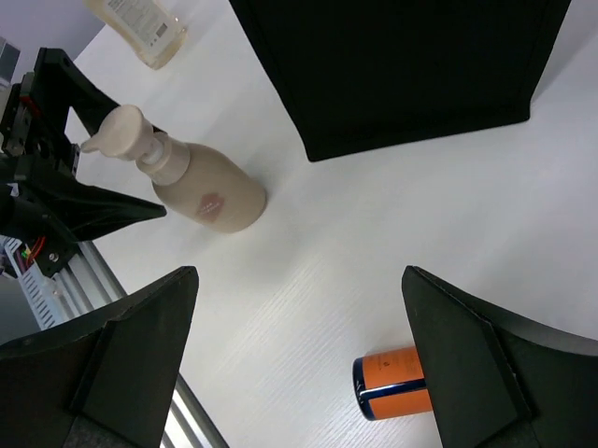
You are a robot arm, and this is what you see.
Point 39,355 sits 0.065 m from the camera.
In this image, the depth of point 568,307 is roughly 0.329 m.
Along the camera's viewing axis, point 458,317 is 0.097 m out.
